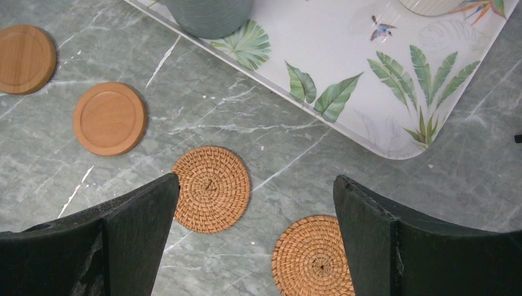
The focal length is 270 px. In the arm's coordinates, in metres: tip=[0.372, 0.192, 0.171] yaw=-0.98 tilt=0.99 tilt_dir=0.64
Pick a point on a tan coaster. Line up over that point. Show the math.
Tan coaster: at (209, 169)
Spot straight below the gripper: (271, 180)
Offset right in the image ≈ -0.071 m
Offset up in the image ≈ 0.013 m
Image right, in the arm's axes = (cos(yaw), sin(yaw)) = (cos(-0.98), sin(-0.98)) = (0.557, -0.830)
Image up, in the arm's axes = (-sin(yaw), cos(yaw)) = (0.830, 0.557)
Move = offset right × image right + offset up × image up = -0.071 × (0.557, -0.830) + 0.013 × (0.830, 0.557) = (-0.029, 0.066) m
New position = tip + move = (0.372, 0.192) + (-0.029, 0.066) = (0.343, 0.258) m
Length of the move = √((-0.029)² + 0.066²) = 0.072 m
Lined up already (within 0.02 m)? 0.072 ≥ 0.02, so no
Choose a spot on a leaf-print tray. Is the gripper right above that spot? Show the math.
Leaf-print tray: at (372, 64)
Spot straight below the gripper: (271, 180)
Offset right in the image ≈ 0.118 m
Offset up in the image ≈ 0.133 m
Image right, in the arm's axes = (cos(yaw), sin(yaw)) = (cos(-0.98), sin(-0.98)) = (0.557, -0.830)
Image up, in the arm's axes = (-sin(yaw), cos(yaw)) = (0.830, 0.557)
Move = offset right × image right + offset up × image up = 0.118 × (0.557, -0.830) + 0.133 × (0.830, 0.557) = (0.176, -0.024) m
New position = tip + move = (0.372, 0.192) + (0.176, -0.024) = (0.548, 0.168) m
Length of the move = √(0.176² + (-0.024)²) = 0.178 m
Lined up (within 0.02 m)? 0.178 ≥ 0.02, so no
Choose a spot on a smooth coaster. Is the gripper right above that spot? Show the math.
Smooth coaster: at (109, 118)
Spot straight below the gripper: (271, 180)
Offset right in the image ≈ -0.193 m
Offset up in the image ≈ 0.073 m
Image right, in the arm's axes = (cos(yaw), sin(yaw)) = (cos(-0.98), sin(-0.98)) = (0.557, -0.830)
Image up, in the arm's axes = (-sin(yaw), cos(yaw)) = (0.830, 0.557)
Move = offset right × image right + offset up × image up = -0.193 × (0.557, -0.830) + 0.073 × (0.830, 0.557) = (-0.047, 0.201) m
New position = tip + move = (0.372, 0.192) + (-0.047, 0.201) = (0.325, 0.393) m
Length of the move = √((-0.047)² + 0.201²) = 0.206 m
Lined up (within 0.02 m)? 0.206 ≥ 0.02, so no
